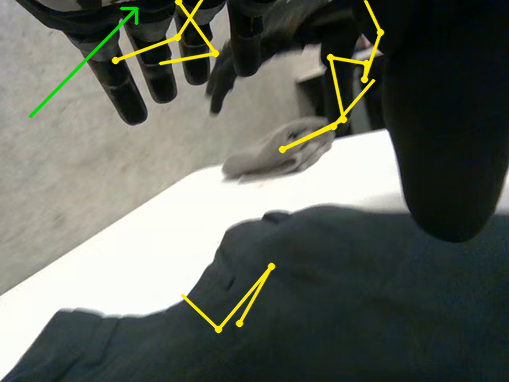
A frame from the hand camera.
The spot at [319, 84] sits one thousand eight hundred seventy-two millimetres from the camera.
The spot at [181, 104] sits nine hundred ninety-eight millimetres from the camera.
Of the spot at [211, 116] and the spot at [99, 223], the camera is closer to the spot at [99, 223].
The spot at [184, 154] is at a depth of nine hundred ninety-one millimetres.
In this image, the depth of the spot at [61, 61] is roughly seven hundred five millimetres.
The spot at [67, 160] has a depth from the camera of six hundred ninety-four millimetres.
